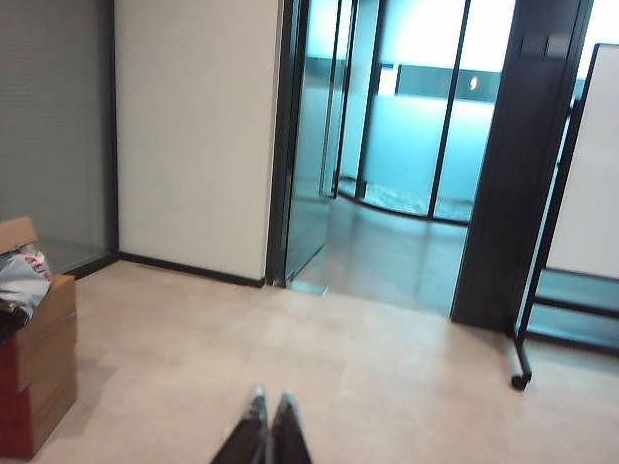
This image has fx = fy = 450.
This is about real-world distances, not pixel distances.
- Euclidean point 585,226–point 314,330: 1.26 m
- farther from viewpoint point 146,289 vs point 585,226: Point 146,289
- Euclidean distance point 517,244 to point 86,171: 2.26 m
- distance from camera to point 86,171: 2.47 m
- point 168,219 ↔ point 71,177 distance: 0.54 m
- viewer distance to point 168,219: 2.67 m
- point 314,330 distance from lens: 2.20 m
